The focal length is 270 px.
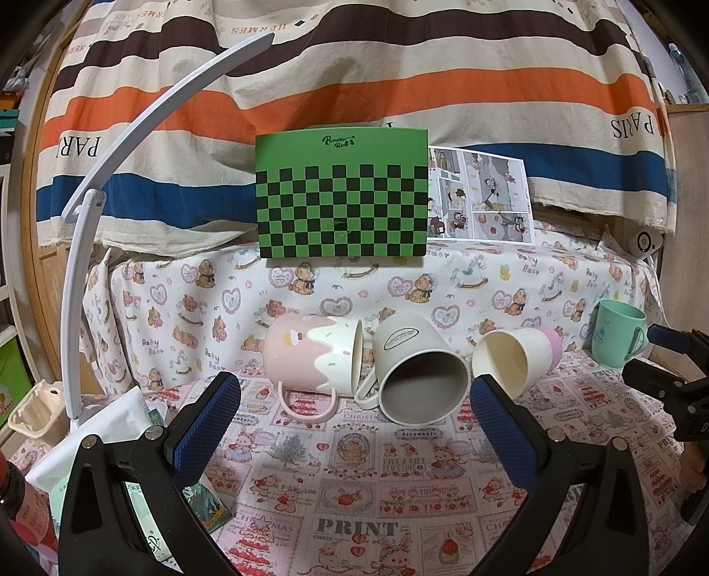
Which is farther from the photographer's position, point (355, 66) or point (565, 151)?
point (565, 151)

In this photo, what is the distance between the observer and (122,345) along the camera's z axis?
1.094 feet

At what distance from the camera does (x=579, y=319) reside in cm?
30.5

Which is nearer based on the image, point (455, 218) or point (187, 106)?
point (187, 106)

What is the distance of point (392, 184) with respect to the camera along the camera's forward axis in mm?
242

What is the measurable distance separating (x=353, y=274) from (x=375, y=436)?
164 mm

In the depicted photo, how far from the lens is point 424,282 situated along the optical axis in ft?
0.962

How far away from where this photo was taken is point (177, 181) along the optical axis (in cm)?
27.7

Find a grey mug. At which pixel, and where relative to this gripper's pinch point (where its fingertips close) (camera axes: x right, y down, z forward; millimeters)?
(416,367), offset (68, 42, 149)

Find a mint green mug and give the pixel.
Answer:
[618,332]

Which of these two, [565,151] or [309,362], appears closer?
[309,362]

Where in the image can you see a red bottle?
(22,509)

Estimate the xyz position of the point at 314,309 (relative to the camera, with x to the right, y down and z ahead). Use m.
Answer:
(-0.043, 0.015, 0.303)

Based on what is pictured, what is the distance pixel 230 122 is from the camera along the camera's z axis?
0.270 meters

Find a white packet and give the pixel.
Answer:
(103, 426)

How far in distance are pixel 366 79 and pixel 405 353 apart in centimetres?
34.2

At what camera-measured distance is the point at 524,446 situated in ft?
0.197

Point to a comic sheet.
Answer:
[480,195]

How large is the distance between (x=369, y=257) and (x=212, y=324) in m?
0.215

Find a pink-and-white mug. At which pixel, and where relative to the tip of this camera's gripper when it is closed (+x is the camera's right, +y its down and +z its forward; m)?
[309, 354], offset (-0.039, 0.018, 0.111)

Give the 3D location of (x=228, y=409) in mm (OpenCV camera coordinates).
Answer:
(-48, 44, 92)

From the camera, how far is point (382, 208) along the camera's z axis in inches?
9.89

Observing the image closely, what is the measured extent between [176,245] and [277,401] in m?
0.232
